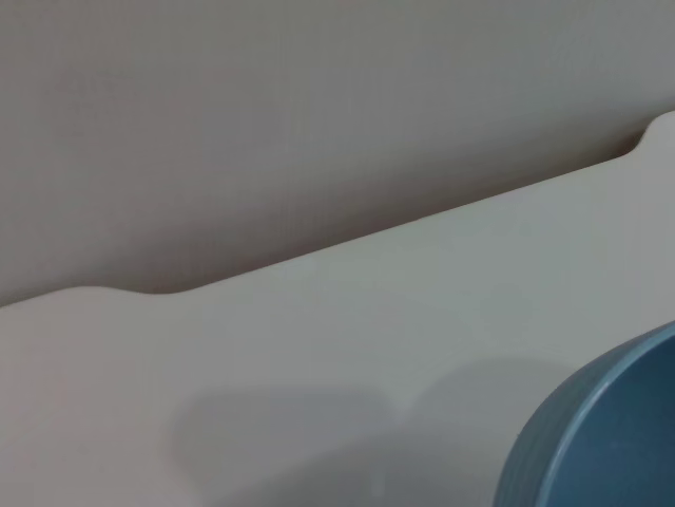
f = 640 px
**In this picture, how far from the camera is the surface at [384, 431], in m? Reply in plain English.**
Along the camera's viewing axis, the surface at [384, 431] is 0.316 metres out.

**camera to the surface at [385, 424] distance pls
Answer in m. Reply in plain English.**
From the viewpoint of this photo, the surface at [385, 424] is 0.318 metres away.

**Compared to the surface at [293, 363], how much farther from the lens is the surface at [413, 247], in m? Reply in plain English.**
The distance from the camera to the surface at [413, 247] exceeds that to the surface at [293, 363] by 0.051 metres.

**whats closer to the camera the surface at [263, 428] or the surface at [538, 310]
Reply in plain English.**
Measured from the camera, the closer of the surface at [263, 428] and the surface at [538, 310] is the surface at [263, 428].

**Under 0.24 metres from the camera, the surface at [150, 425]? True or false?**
false

